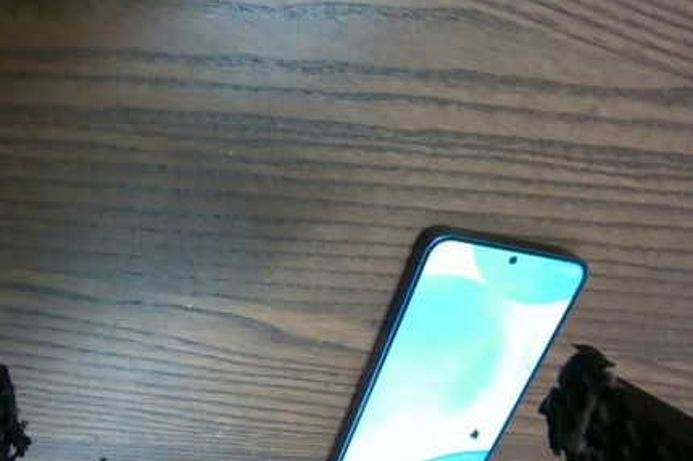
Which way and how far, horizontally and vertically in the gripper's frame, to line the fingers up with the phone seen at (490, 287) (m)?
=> right: 0.086; down: 0.045
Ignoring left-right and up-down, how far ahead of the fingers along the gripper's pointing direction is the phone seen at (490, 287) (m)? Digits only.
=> 0.099
